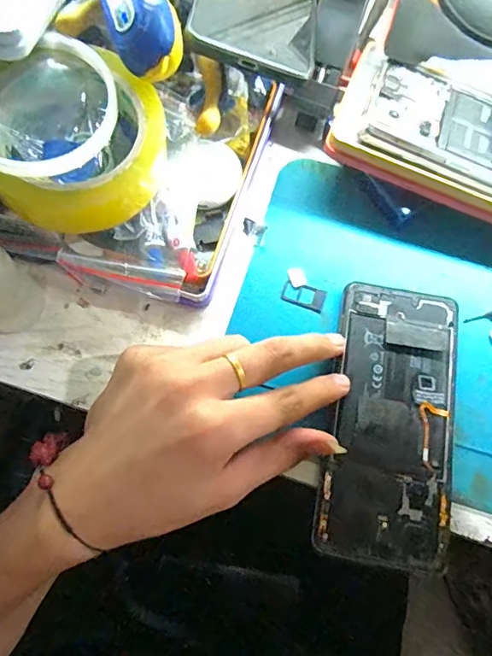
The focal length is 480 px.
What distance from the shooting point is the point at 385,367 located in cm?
29.0

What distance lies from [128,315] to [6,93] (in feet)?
0.459

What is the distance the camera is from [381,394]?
284 mm

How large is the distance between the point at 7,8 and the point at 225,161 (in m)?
0.143

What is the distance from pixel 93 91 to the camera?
277mm

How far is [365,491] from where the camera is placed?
268 millimetres

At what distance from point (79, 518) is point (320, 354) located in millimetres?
154

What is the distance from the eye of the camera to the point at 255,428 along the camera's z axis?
0.237 metres

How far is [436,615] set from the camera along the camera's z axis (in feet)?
3.362

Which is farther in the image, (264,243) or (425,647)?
(425,647)

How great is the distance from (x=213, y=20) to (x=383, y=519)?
0.301 metres

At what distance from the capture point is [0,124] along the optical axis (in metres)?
0.263

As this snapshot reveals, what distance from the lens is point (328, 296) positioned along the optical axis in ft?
1.026

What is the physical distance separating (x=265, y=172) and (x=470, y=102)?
14.8cm

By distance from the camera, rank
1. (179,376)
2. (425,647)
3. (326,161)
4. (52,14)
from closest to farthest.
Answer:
(179,376), (52,14), (326,161), (425,647)

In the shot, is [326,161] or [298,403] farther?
[326,161]

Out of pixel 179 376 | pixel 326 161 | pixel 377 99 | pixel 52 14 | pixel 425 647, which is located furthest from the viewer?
pixel 425 647

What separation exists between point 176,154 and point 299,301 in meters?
0.122

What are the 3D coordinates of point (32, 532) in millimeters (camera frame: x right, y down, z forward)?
(-113, 109, 255)

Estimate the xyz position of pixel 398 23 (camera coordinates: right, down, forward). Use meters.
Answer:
(0.102, -0.203, 0.321)

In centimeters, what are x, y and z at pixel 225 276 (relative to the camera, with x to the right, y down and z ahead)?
(-1.4, -3.4, 31.5)

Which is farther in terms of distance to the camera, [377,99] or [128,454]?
[377,99]

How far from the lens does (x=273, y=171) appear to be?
345mm
